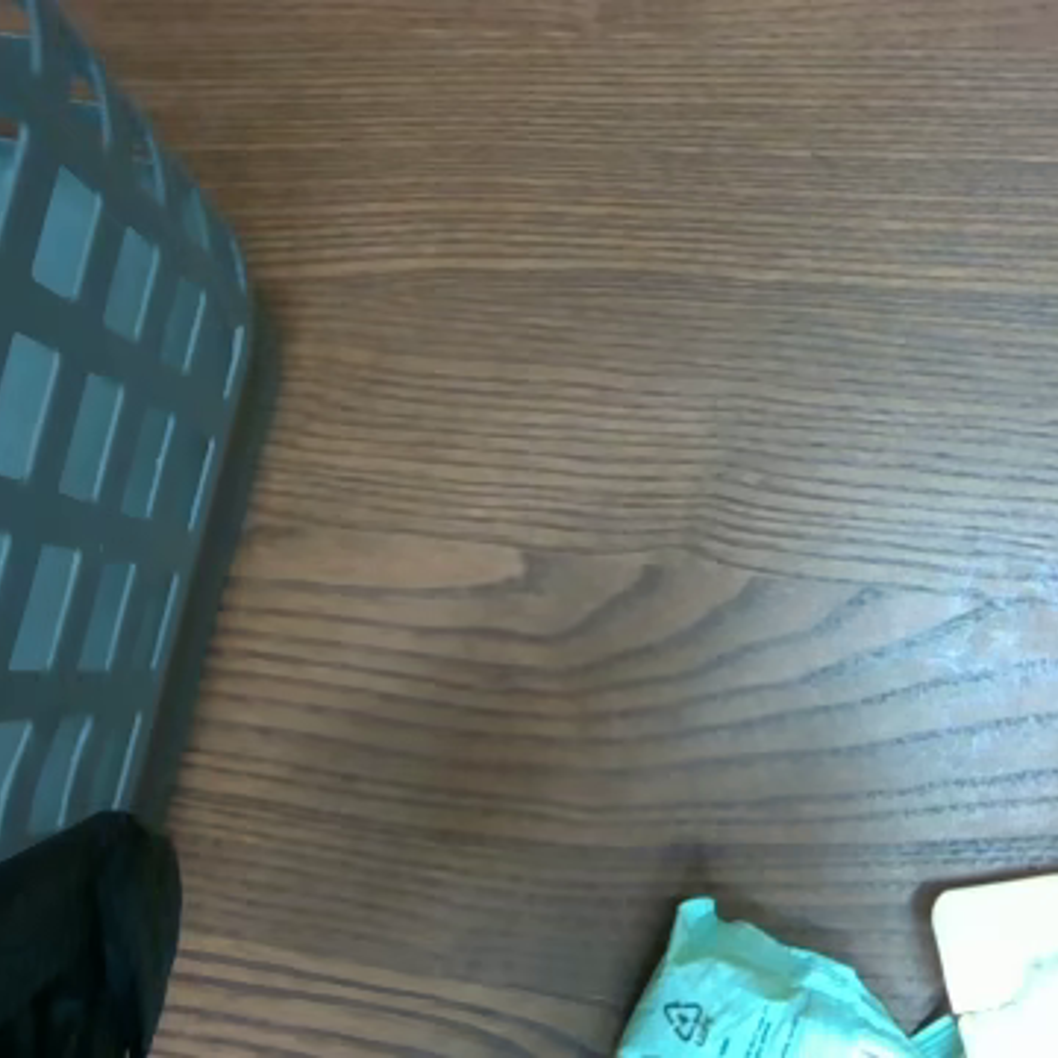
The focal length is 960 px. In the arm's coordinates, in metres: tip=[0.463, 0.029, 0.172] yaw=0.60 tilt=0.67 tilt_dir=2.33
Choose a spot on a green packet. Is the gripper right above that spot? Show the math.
Green packet: at (750, 997)
Where the gripper would land: (695, 777)
Offset right in the image ≈ 0.015 m
Offset up in the image ≈ -0.051 m
Image right, in the arm's axes = (cos(yaw), sin(yaw)) = (cos(0.60), sin(0.60)) = (0.825, 0.565)
Image up, in the arm's axes = (-sin(yaw), cos(yaw)) = (-0.565, 0.825)
Move = offset right × image right + offset up × image up = 0.015 × (0.825, 0.565) + (-0.051) × (-0.565, 0.825) = (0.041, -0.034) m
Goal = tip + move = (0.463, 0.029) + (0.041, -0.034) = (0.504, -0.005) m
Distance to move = √(0.041² + (-0.034)²) = 0.053 m
Lined up (within 0.02 m)? 0.053 ≥ 0.02, so no
